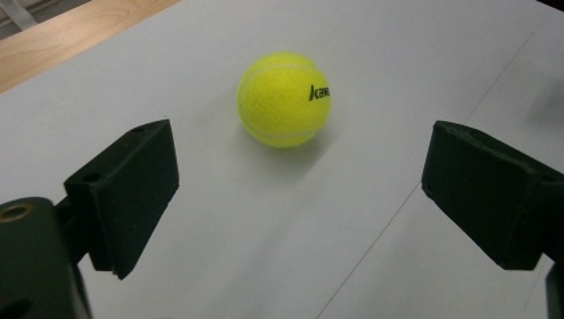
Operator: Are the camera and point column 442, row 117 separated by more than 360mm?
Robot: no
Operator: is point column 117, row 235 nearer to camera compared to point column 532, row 117
Robot: yes
Operator: Tell me the distance from the viewpoint to point column 205, row 245. Give it in mm.
Robot: 188mm
Operator: the depth at point column 278, row 251? Give it in mm.
Robot: 188mm
